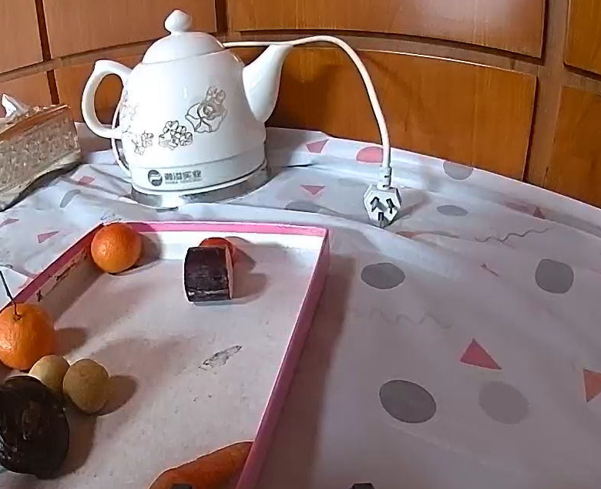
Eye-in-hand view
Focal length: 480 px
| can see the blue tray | No |
